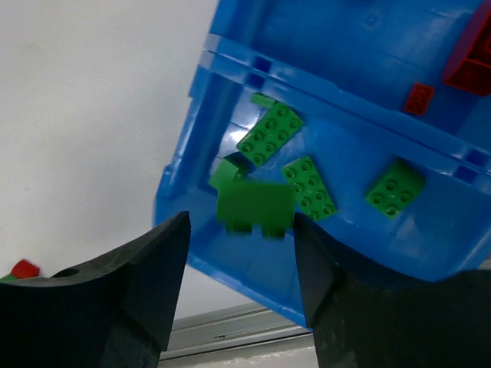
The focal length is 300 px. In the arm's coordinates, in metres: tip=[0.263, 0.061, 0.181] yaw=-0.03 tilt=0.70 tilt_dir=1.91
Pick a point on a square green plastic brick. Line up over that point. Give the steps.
Square green plastic brick: pixel (301, 172)
Spot straight below the gripper: (240, 220)
Error right in the image ~ 0.007 m
Error up in the image ~ -0.006 m, ignoring height (the point only appears above the landing spot because of the viewpoint)
Image right, in the arm's axes = (cos(yaw), sin(yaw)) = (cos(-0.03), sin(-0.03)) = (1.000, -0.030)
Image up, in the arm's axes = (-sin(yaw), cos(yaw)) = (0.030, 1.000)
Move = error right * image right + error up * image up = 0.007 * (1.000, -0.030) + (-0.006) * (0.030, 1.000) = (0.007, -0.006) m
Target = tip + move = (0.263, 0.061) + (0.007, -0.006) = (0.270, 0.055) m
Length of the move = sqrt(0.007**2 + (-0.006)**2) = 0.009 m
Lined up to begin with (within 0.02 m)? 0.009 < 0.02, so yes
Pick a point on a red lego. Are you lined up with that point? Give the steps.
Red lego: pixel (422, 93)
Spot straight below the gripper: (240, 220)
Error right in the image ~ 0.107 m
Error up in the image ~ 0.068 m
Image right, in the arm's axes = (cos(yaw), sin(yaw)) = (cos(-0.03), sin(-0.03)) = (1.000, -0.030)
Image up, in the arm's axes = (-sin(yaw), cos(yaw)) = (0.030, 1.000)
Move = error right * image right + error up * image up = 0.107 * (1.000, -0.030) + 0.068 * (0.030, 1.000) = (0.109, 0.065) m
Target = tip + move = (0.263, 0.061) + (0.109, 0.065) = (0.372, 0.126) m
Length of the move = sqrt(0.109**2 + 0.065**2) = 0.127 m
Lined up (within 0.02 m)? 0.127 >= 0.02, so no
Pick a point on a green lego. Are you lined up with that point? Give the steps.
Green lego: pixel (401, 183)
Spot straight below the gripper: (240, 220)
Error right in the image ~ 0.097 m
Error up in the image ~ -0.009 m, ignoring height (the point only appears above the landing spot because of the viewpoint)
Image right, in the arm's axes = (cos(yaw), sin(yaw)) = (cos(-0.03), sin(-0.03)) = (1.000, -0.030)
Image up, in the arm's axes = (-sin(yaw), cos(yaw)) = (0.030, 1.000)
Move = error right * image right + error up * image up = 0.097 * (1.000, -0.030) + (-0.009) * (0.030, 1.000) = (0.097, -0.012) m
Target = tip + move = (0.263, 0.061) + (0.097, -0.012) = (0.360, 0.049) m
Length of the move = sqrt(0.097**2 + (-0.012)**2) = 0.098 m
Lined up (within 0.02 m)? 0.098 >= 0.02, so no
